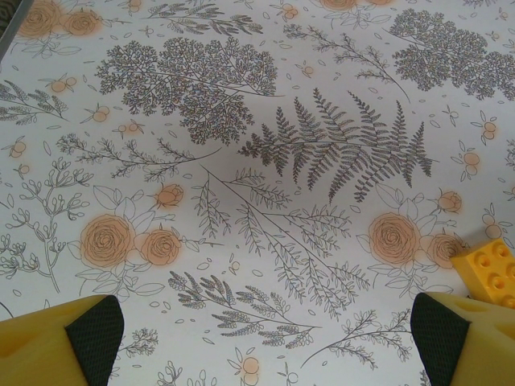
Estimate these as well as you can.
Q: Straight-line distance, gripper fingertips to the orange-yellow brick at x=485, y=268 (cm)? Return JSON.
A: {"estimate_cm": 19.6}
